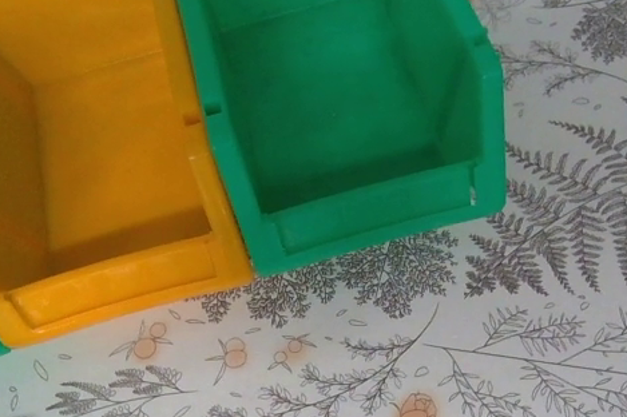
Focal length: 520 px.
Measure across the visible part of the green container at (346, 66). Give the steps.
Actual size ~ 12.0 cm
Opposite edges: (205, 113), (491, 45)
Size in pixels = sqrt((491 - 205)**2 + (113 - 45)**2) = 294 px
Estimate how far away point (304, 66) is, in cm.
30.6
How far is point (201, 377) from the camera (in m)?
0.260
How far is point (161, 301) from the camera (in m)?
0.242
